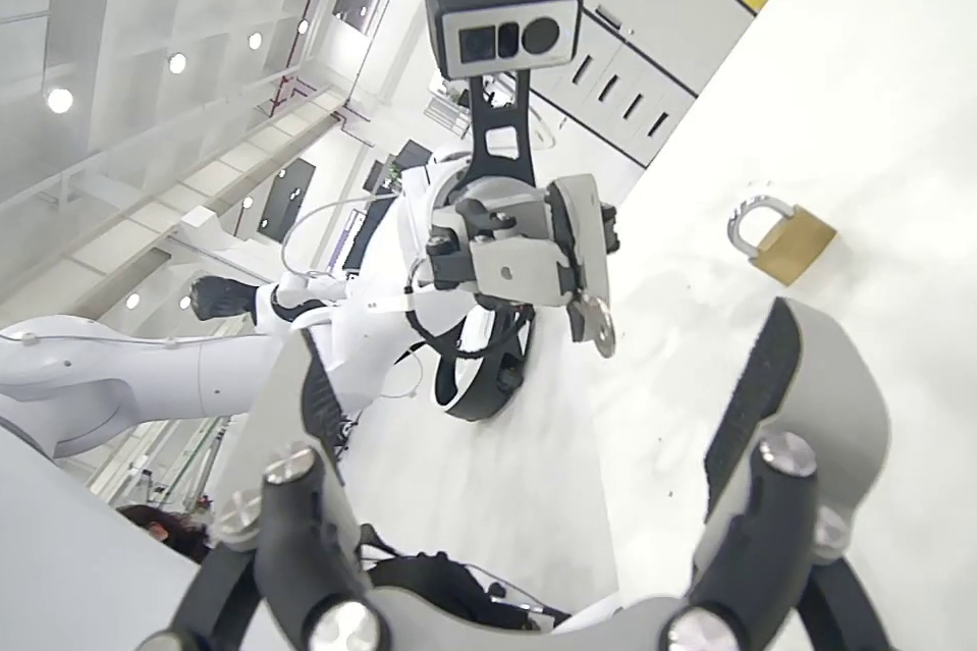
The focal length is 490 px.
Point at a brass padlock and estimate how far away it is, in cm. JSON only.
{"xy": [789, 240], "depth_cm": 29.4}
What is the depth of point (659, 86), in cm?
215.9
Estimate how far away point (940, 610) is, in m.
0.163
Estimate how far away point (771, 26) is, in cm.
45.7
